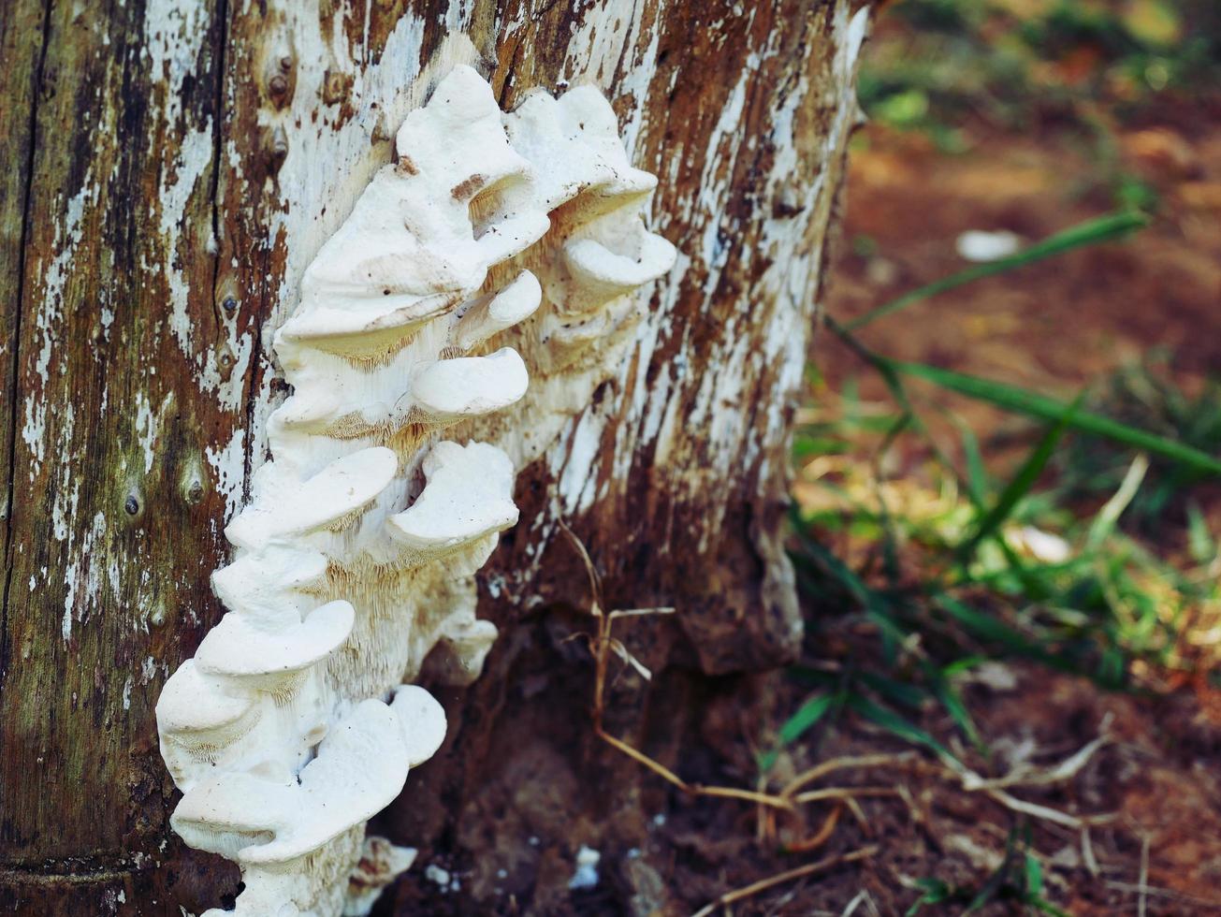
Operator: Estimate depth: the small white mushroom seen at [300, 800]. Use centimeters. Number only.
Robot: 35.5
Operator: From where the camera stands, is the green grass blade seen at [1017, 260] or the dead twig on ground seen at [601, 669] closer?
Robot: dead twig on ground
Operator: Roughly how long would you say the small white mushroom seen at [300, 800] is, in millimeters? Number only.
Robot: 47
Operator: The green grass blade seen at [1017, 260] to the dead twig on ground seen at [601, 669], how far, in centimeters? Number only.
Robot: 19.3
